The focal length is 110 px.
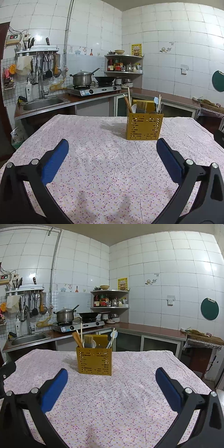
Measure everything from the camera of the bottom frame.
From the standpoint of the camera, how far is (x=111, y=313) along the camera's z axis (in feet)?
7.585

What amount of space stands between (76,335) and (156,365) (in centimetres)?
43.3

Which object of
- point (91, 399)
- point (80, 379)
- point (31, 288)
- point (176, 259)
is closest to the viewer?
point (91, 399)

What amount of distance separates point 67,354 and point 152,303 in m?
1.646

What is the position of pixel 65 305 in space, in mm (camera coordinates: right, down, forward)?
(-774, -514, 1608)

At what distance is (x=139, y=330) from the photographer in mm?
1419

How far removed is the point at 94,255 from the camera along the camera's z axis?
1.777m

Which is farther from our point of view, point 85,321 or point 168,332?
point 85,321

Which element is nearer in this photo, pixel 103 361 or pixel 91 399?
pixel 91 399

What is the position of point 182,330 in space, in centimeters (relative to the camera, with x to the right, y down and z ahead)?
(108.7, -8.6, 137.8)

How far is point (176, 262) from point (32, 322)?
247.0 centimetres

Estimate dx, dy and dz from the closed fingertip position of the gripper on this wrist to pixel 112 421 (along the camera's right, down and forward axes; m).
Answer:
(0.001, 0.198, 0.092)

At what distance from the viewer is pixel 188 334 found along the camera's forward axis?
1.138 metres

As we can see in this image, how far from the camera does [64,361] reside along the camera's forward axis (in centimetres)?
55.6

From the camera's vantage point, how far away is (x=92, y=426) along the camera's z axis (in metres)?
0.200

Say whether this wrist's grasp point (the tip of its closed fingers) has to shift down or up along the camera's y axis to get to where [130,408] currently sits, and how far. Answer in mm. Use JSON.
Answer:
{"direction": "down", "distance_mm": 187}

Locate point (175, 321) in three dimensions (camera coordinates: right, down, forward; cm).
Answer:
(105.4, -23.8, 152.6)

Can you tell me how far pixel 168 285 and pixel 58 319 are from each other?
1.794m

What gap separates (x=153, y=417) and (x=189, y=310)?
169.4 cm

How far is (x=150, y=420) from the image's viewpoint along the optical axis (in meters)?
0.215

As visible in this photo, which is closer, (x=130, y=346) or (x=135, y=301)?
(x=130, y=346)

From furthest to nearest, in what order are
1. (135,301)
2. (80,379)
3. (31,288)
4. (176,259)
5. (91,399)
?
(135,301) → (176,259) → (31,288) → (80,379) → (91,399)

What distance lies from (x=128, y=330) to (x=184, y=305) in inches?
40.78

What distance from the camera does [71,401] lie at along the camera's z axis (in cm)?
28.5

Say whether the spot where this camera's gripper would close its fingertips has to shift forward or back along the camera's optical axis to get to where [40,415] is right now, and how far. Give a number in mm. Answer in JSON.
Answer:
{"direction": "back", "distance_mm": 89}

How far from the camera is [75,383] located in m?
0.383

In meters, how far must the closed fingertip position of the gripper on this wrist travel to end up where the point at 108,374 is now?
0.354
